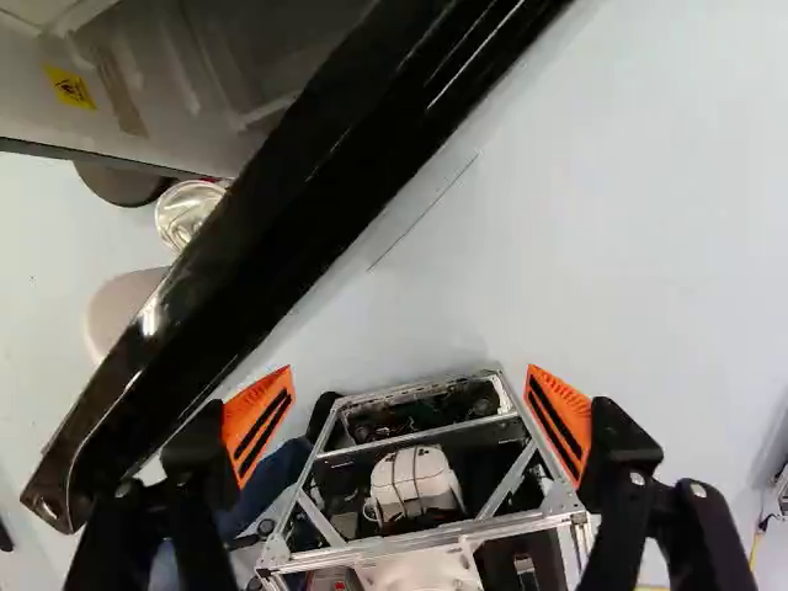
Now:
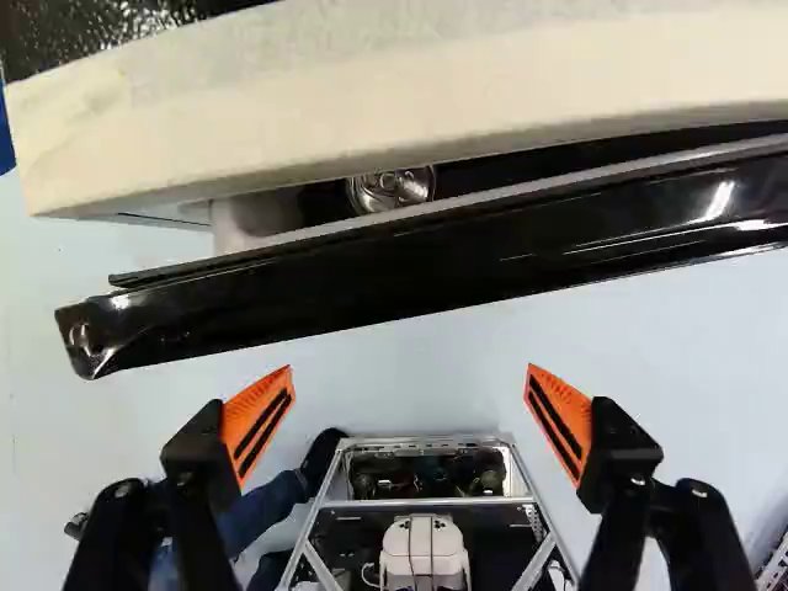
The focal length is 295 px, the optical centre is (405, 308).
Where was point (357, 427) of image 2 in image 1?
[352, 383]
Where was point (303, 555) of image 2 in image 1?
[297, 503]
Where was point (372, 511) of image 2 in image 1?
[364, 454]
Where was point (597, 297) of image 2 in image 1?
[562, 201]
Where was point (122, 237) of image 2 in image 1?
[80, 250]
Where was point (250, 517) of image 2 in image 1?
[259, 486]
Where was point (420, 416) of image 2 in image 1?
[408, 363]
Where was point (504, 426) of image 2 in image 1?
[491, 354]
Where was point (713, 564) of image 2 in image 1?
on the gripper
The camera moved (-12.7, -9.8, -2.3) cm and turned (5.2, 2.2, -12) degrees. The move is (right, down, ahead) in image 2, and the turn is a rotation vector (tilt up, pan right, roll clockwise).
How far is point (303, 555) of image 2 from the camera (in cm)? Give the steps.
Same point in image 1: (297, 503)
Lens distortion: small
With the camera's turn undone = (297, 503) rotated by (-5.2, -2.2, 12) degrees = (232, 517)
Parallax in x = 232 - 303 = -71 px
Pixels from centre = 232 - 405 = -173 px
Depth = (focal length * move right - pixels from centre * move ahead) / parallax = (295 * (-12.7) - (-173) * (-2.3)) / (-71) = (-3746.5 - 397.9) / (-71) = -4144.4 / (-71) = 58.4 cm
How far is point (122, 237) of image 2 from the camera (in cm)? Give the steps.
Same point in image 1: (80, 250)
Lens distortion: too large to triangulate
Depth by eye: about 95.1 cm
